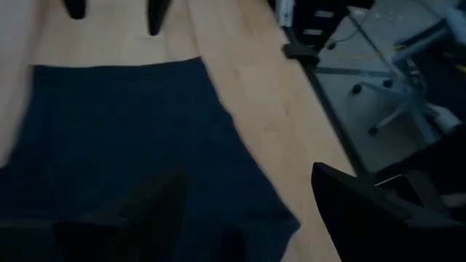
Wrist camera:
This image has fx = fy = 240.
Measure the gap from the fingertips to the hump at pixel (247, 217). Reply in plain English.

Straight-line range from the fingertips to the hump at pixel (247, 217): 0.109 m.

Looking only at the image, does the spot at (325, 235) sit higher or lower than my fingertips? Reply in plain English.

In the image, the spot at (325, 235) appears lower than the fingertips.

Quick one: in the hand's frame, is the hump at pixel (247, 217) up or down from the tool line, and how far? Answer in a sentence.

The up/down move of the end effector in its own frame that lines it up with the hump at pixel (247, 217) is 0.083 m down.

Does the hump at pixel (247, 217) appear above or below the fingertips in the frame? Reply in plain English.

In the frame, the hump at pixel (247, 217) is below the fingertips.

